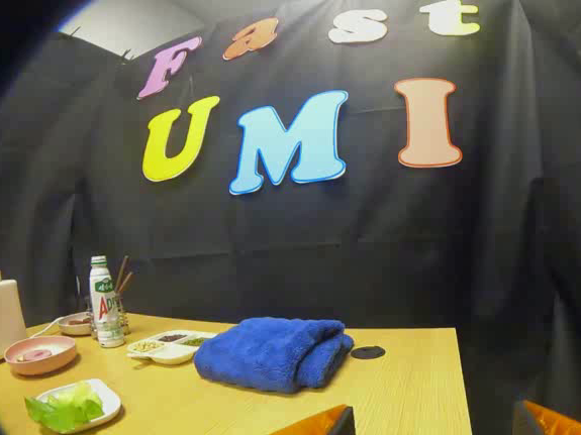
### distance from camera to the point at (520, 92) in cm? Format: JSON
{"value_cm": 51}

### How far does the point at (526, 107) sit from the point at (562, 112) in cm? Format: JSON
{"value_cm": 8}

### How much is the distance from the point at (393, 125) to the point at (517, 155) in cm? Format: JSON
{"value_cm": 26}

